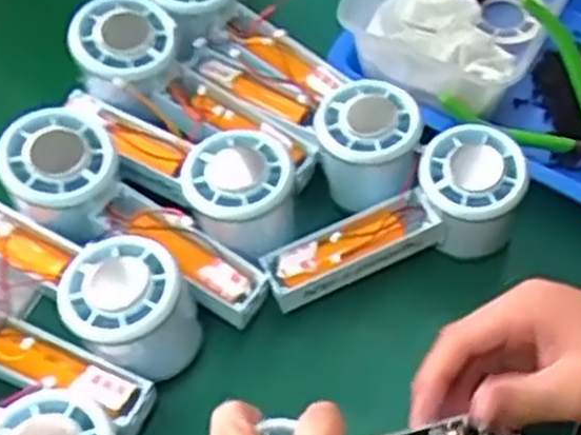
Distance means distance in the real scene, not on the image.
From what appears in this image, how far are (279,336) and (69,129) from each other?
15.6 centimetres

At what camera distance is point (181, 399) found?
1.462 ft

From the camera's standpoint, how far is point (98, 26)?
0.489 m

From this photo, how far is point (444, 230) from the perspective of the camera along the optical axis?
0.444 metres

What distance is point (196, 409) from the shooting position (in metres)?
0.449

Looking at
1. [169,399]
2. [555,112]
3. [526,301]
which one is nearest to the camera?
[526,301]

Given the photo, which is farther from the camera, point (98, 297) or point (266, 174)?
point (266, 174)

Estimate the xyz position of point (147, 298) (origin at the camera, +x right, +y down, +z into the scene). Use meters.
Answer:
(-0.067, 0.040, 0.401)

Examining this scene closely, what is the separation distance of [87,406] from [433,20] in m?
0.319

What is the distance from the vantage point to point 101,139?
0.454 metres

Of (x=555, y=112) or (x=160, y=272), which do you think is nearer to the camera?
(x=160, y=272)

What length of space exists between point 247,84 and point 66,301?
17.9cm

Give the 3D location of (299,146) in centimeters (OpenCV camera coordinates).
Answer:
(0.6, -4.0, 48.7)

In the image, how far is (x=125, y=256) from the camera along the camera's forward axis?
416 mm

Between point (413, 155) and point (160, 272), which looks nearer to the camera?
point (160, 272)

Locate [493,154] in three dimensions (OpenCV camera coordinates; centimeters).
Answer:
(11.0, -3.4, 44.1)

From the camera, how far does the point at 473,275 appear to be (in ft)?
1.573

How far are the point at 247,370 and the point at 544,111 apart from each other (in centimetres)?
25.5

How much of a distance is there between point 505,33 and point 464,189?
173 millimetres

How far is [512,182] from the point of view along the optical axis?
0.436 metres

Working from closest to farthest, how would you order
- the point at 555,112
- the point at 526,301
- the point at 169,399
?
the point at 526,301 → the point at 169,399 → the point at 555,112

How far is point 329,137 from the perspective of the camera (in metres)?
0.453

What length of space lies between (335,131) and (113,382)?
0.176 metres
